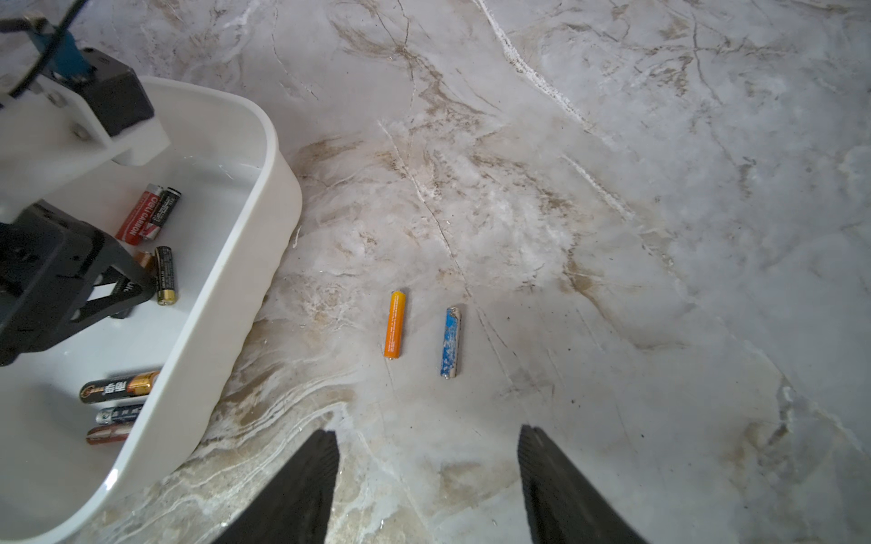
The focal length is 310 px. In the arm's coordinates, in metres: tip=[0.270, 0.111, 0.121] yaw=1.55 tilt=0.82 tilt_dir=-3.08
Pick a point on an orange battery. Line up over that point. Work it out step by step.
Orange battery: pixel (395, 324)
Where the gripper would land: (444, 417)
Error right in the picture ≈ -0.033 m
Error up in the picture ≈ 0.054 m
Picture right, in the arm's axes = (cos(yaw), sin(yaw)) = (cos(1.55), sin(1.55)) = (0.021, 1.000)
Picture up, in the arm's axes = (-sin(yaw), cos(yaw)) = (-1.000, 0.021)
Move = error right * picture right + error up * picture up = -0.033 * (0.021, 1.000) + 0.054 * (-1.000, 0.021) = (-0.055, -0.032) m
Target = tip + move = (0.270, 0.111) + (-0.055, -0.032) = (0.215, 0.079) m
Distance to move = sqrt((-0.055)^2 + (-0.032)^2) = 0.064 m
Already lined up (within 0.02 m)? 0.064 >= 0.02, so no
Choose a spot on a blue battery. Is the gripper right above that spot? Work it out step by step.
Blue battery: pixel (452, 341)
Where the gripper would land: (444, 417)
Error right in the picture ≈ 0.005 m
Error up in the picture ≈ 0.043 m
Picture right, in the arm's axes = (cos(yaw), sin(yaw)) = (cos(1.55), sin(1.55)) = (0.021, 1.000)
Picture up, in the arm's axes = (-sin(yaw), cos(yaw)) = (-1.000, 0.021)
Move = error right * picture right + error up * picture up = 0.005 * (0.021, 1.000) + 0.043 * (-1.000, 0.021) = (-0.043, 0.006) m
Target = tip + move = (0.270, 0.111) + (-0.043, 0.006) = (0.227, 0.117) m
Distance to move = sqrt((-0.043)^2 + 0.006^2) = 0.043 m
Lined up (within 0.02 m)? 0.043 >= 0.02, so no
